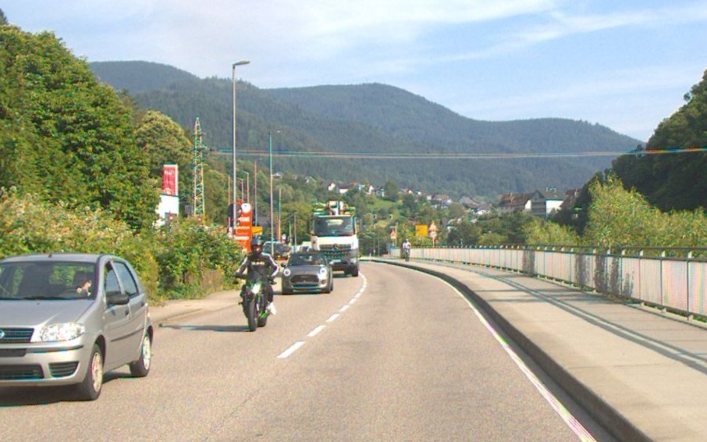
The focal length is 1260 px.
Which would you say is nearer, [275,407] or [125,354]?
[275,407]

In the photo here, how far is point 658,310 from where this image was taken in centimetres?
2330

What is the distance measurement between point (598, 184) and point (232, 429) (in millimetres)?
26047

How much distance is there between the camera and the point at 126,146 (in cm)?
4561

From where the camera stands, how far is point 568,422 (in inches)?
430

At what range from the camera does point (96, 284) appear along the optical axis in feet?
49.5

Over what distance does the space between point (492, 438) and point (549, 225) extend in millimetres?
39414

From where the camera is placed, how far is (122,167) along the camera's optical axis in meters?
44.1

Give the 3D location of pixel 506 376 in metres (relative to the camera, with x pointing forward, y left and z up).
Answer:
(14.82, -1.81, -1.75)

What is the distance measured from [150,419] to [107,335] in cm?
230

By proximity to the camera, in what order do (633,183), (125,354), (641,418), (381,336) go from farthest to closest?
(633,183), (381,336), (125,354), (641,418)

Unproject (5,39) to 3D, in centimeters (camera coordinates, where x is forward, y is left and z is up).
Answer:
(4299, 1157, 575)

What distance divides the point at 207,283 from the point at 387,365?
1044 inches

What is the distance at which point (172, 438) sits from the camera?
10.3 m

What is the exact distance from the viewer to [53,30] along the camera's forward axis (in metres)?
44.5

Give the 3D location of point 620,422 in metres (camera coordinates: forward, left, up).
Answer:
(10.51, -2.26, -1.62)

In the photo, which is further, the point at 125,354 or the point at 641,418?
the point at 125,354

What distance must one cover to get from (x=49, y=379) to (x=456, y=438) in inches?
201

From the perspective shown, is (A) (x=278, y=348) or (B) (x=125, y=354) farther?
(A) (x=278, y=348)

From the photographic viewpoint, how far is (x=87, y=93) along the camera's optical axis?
4448 centimetres

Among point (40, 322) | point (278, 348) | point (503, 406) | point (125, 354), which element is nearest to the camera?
point (503, 406)

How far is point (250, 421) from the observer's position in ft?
37.1

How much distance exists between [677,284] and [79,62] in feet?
92.4
